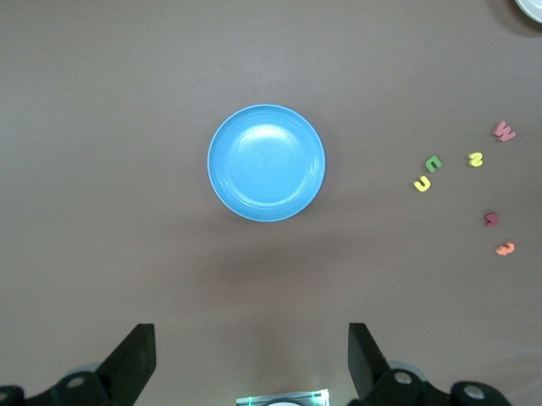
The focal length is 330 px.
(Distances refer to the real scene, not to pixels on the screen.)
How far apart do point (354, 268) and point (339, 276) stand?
0.032m

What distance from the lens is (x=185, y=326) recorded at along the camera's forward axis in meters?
0.644

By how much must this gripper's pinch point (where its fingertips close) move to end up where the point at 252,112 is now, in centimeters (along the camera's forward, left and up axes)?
(37.9, 2.4, 21.8)

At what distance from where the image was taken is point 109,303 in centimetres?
63.1

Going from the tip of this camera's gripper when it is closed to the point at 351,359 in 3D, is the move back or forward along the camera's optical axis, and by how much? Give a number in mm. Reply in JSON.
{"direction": "back", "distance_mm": 20}

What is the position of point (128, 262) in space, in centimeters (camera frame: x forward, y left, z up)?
(61.3, 27.3, -10.5)

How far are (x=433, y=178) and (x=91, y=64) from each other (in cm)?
61.7

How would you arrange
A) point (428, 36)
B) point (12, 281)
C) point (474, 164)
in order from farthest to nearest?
point (12, 281) > point (474, 164) > point (428, 36)

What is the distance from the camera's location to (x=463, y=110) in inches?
22.10

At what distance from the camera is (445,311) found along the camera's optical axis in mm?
646

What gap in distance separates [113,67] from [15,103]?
18.0 cm

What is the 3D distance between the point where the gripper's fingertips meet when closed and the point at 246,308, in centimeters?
49.4

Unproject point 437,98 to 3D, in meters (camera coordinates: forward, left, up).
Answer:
(0.556, -0.280, 0.185)

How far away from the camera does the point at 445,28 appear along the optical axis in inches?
20.93

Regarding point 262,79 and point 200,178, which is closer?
point 262,79

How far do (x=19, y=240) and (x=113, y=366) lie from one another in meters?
0.637

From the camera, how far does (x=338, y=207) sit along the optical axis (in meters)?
0.595

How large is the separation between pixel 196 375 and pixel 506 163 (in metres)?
0.720

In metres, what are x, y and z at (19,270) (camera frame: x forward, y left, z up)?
(0.613, 0.480, -0.120)

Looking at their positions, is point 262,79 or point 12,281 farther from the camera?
point 12,281

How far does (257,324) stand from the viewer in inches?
25.40

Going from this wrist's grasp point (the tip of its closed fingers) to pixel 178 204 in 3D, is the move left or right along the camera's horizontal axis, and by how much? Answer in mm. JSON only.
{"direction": "left", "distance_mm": 161}

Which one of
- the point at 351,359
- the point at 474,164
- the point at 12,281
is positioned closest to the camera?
the point at 351,359

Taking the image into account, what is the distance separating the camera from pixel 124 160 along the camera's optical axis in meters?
0.571

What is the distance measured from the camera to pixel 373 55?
539mm

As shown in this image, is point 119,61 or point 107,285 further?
point 107,285

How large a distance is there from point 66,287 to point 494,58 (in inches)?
34.20
